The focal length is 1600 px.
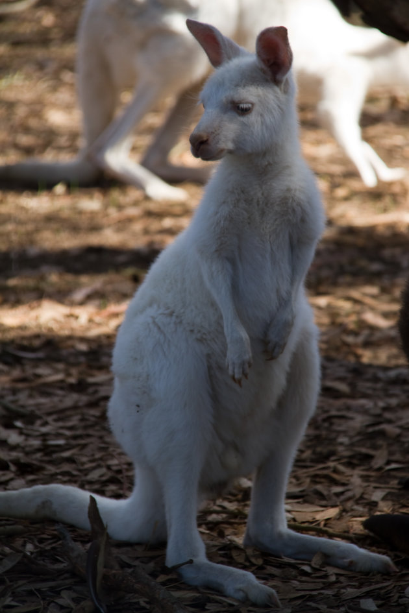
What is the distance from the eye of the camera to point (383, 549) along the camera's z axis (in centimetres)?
518

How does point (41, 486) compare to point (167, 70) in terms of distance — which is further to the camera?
point (167, 70)

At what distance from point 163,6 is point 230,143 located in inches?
292

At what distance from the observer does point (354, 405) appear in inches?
286

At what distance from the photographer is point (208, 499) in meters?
5.30

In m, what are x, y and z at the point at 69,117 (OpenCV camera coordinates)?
(-1.38, -1.94, 16.42)

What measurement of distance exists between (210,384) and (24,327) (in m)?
4.10

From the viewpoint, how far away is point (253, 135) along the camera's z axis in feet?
14.9

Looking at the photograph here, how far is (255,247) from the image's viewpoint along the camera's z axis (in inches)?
190

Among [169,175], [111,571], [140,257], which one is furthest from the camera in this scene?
[169,175]

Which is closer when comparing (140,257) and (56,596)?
(56,596)

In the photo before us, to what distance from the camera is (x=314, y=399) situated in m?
5.18

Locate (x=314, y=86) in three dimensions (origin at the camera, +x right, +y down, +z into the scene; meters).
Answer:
(0.85, -1.69, 12.34)

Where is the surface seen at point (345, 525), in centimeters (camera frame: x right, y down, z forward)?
(49, 75, 552)

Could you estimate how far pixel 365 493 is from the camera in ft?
19.3

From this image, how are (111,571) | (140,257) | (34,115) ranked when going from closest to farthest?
(111,571)
(140,257)
(34,115)

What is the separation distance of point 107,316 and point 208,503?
3.32 m

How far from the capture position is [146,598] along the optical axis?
4184 mm

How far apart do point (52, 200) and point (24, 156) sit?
1.94 meters

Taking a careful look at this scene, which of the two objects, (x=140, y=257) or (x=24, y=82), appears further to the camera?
(x=24, y=82)

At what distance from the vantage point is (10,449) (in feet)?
21.1

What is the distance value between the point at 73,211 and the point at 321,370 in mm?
4771

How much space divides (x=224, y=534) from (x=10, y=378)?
2.52 m
